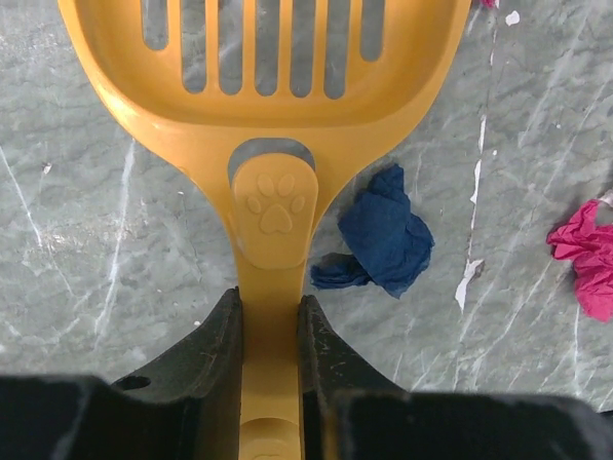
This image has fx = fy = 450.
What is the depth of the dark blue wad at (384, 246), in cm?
21.6
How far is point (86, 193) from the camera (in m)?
0.193
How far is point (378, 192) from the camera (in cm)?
20.8
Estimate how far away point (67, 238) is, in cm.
19.9
